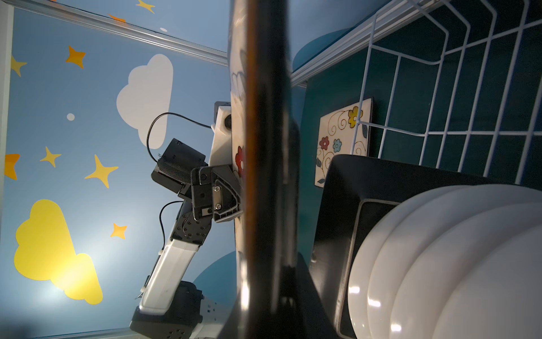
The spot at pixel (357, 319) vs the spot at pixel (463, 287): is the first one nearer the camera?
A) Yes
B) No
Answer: B
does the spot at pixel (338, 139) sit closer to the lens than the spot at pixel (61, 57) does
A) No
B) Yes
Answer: B
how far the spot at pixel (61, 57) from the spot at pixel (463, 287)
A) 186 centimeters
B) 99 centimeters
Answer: B
